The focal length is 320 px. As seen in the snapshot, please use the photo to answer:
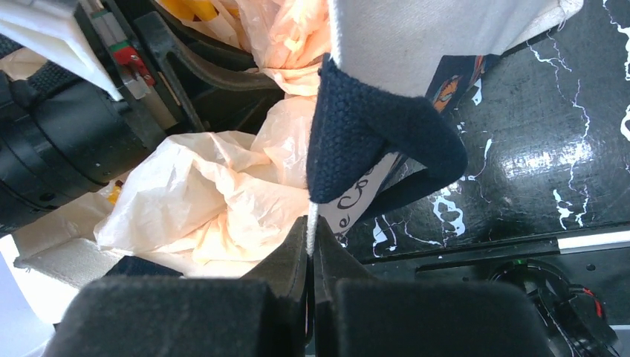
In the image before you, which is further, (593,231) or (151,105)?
(593,231)

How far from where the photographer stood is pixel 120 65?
0.132 m

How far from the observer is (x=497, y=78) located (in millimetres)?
275

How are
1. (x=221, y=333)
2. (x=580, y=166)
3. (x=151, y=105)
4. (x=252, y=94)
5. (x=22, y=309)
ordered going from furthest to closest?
1. (x=22, y=309)
2. (x=580, y=166)
3. (x=252, y=94)
4. (x=151, y=105)
5. (x=221, y=333)

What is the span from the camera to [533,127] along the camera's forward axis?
272mm

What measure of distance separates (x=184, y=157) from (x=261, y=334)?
15.0 cm

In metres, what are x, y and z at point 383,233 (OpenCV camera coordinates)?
(0.074, 0.057, 0.351)

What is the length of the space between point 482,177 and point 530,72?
0.096 m

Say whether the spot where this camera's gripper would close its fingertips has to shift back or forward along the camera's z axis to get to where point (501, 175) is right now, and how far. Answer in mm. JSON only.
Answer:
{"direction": "forward", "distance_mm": 142}

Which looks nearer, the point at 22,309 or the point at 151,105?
the point at 151,105

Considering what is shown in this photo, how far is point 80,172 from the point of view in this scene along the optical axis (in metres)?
0.158

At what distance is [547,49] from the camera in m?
0.257

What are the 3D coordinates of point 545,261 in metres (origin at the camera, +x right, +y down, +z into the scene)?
(0.204, 0.071, 0.283)

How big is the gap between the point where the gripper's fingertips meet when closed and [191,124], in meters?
0.078

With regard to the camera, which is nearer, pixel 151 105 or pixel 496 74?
pixel 151 105

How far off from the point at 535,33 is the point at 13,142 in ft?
1.129

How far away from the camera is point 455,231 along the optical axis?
1.045 feet

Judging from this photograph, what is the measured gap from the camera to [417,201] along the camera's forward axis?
1.067 feet

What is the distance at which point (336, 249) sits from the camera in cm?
10.2

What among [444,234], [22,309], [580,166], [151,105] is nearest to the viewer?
[151,105]

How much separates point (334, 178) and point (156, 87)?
0.107m

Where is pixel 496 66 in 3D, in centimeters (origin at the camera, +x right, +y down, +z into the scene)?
(15.5, -9.8, 27.3)

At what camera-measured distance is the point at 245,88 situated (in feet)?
0.592

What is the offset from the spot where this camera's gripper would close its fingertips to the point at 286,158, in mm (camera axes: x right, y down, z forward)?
(-8, -30, 26)

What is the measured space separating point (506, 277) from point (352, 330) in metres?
0.303

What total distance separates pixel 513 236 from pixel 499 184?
0.169 ft

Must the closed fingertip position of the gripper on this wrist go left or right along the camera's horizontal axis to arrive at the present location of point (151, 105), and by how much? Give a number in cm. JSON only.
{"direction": "left", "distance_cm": 7.0}
